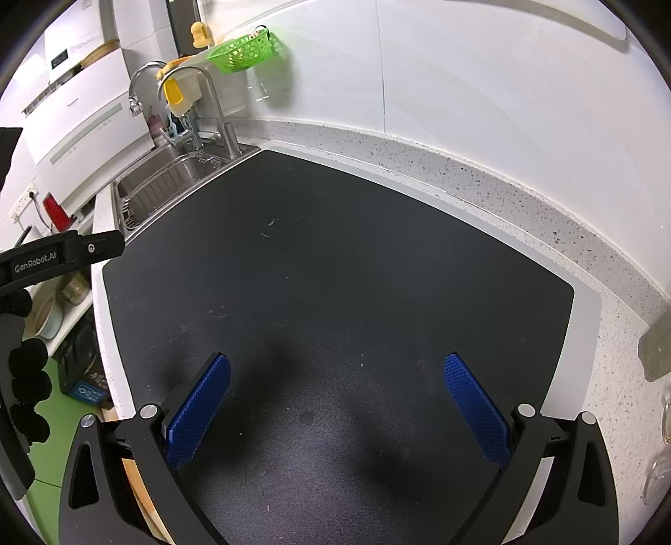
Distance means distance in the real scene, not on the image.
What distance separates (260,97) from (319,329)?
1.925ft

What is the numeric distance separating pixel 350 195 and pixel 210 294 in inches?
9.43

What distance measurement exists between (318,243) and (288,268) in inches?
1.98

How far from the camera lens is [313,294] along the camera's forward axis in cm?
26.8

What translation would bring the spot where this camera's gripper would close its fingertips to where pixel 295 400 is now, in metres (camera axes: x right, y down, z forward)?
(-0.036, 0.063, 0.074)

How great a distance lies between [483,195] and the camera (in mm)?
307

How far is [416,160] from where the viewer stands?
35.1 cm

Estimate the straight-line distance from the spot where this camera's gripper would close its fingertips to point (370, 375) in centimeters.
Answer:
9.5

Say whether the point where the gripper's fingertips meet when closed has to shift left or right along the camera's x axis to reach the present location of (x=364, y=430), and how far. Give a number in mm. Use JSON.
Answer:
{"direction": "right", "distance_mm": 21}

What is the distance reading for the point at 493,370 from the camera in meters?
0.19

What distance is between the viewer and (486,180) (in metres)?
0.29

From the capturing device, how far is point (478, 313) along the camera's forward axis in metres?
0.23

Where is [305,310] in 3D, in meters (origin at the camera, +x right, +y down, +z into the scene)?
(-0.032, 0.026, 0.258)

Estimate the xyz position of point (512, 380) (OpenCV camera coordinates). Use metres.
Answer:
(0.161, 0.088, 0.183)

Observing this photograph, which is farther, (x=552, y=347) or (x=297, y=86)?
(x=297, y=86)

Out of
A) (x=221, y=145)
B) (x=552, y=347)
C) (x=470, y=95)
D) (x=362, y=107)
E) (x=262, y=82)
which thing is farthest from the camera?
(x=221, y=145)

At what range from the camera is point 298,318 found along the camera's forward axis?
252mm

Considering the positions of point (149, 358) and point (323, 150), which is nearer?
point (149, 358)

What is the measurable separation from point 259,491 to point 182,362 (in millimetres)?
155

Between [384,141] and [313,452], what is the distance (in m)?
0.42

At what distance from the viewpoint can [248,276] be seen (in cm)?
29.4

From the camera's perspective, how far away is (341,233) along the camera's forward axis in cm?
31.9

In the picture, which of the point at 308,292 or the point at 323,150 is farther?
the point at 323,150

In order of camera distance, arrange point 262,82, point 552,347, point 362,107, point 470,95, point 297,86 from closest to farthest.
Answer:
1. point 552,347
2. point 470,95
3. point 362,107
4. point 297,86
5. point 262,82

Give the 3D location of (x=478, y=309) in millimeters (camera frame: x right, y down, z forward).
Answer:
(143, 26, 233)

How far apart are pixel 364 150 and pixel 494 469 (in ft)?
1.56

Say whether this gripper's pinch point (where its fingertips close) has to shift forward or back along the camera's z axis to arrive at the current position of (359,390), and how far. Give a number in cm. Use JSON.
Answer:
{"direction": "forward", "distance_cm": 7.4}
